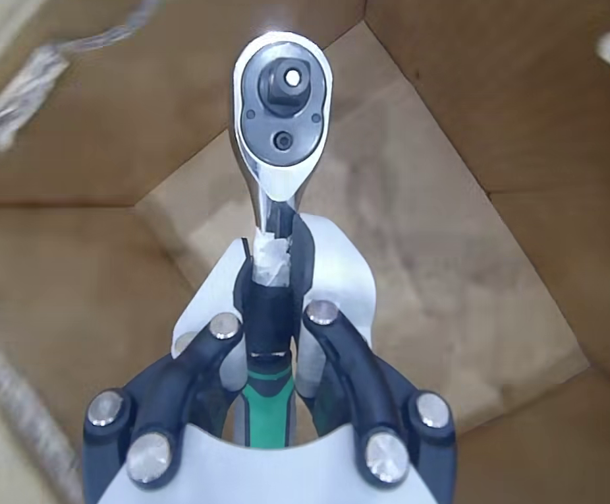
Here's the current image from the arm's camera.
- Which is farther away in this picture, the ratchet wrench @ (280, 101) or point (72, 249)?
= point (72, 249)
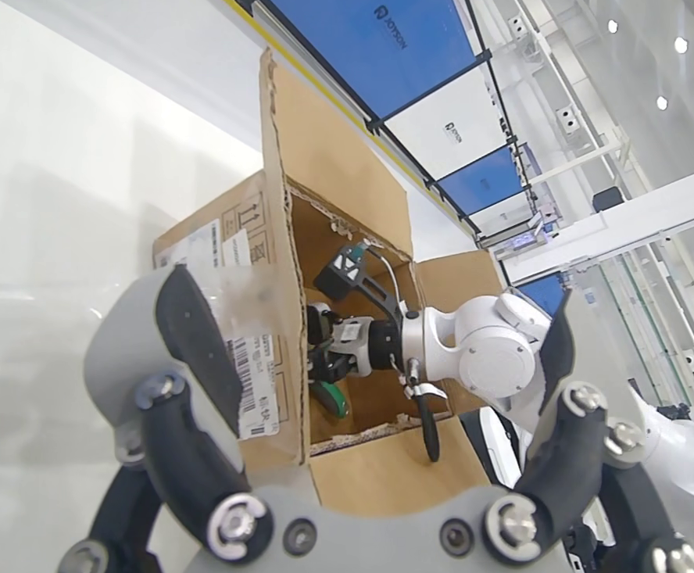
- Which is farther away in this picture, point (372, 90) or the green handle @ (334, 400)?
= point (372, 90)
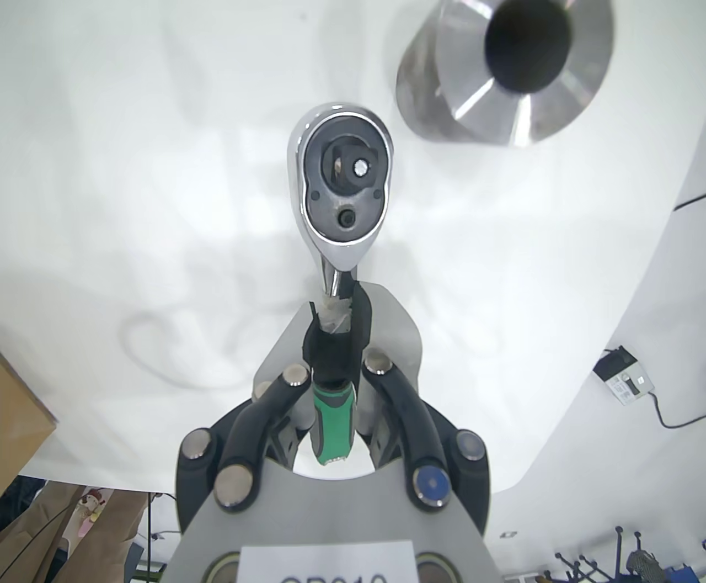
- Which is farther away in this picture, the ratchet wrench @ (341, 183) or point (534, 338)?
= point (534, 338)
